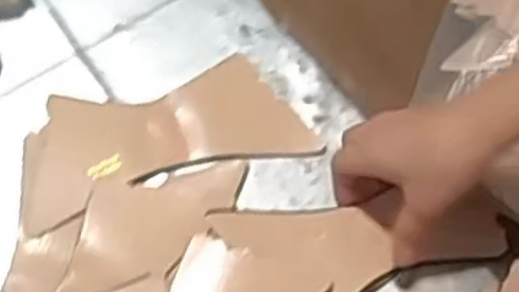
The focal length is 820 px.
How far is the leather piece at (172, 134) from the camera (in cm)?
62.6
